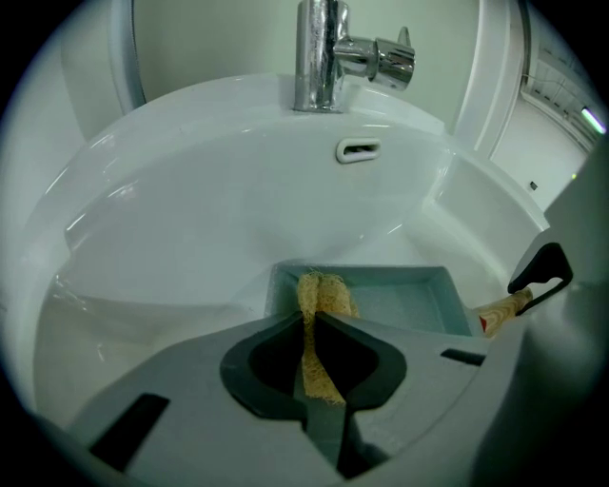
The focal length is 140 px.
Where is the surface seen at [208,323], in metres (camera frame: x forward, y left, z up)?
(0.108, 0.090, -0.075)

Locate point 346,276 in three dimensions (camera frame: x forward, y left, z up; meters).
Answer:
(0.136, -0.040, -0.033)

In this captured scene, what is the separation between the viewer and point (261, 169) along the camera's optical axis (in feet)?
0.26

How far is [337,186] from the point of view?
0.12 metres

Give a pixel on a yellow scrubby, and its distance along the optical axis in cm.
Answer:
(323, 298), 11.8 cm

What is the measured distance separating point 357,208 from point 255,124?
117 mm

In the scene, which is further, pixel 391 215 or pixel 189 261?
pixel 391 215

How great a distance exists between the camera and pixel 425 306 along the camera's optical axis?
0.13 meters

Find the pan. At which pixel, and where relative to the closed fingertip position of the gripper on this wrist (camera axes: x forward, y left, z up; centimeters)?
(409, 300), offset (2.9, -11.3, -1.3)

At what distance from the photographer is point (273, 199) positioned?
0.310 ft

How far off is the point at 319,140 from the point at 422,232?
227mm

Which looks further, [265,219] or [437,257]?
[437,257]

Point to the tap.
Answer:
(319, 52)

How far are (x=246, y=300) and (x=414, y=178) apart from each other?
267mm

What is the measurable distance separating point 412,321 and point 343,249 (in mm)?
114

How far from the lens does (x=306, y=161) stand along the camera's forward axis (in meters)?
0.09

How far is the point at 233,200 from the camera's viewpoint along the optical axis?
3.21 inches

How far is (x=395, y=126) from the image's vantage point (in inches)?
4.59

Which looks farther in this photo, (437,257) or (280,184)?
(437,257)

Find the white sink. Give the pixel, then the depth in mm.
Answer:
(191, 220), 74 mm

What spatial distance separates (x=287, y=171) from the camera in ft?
0.29
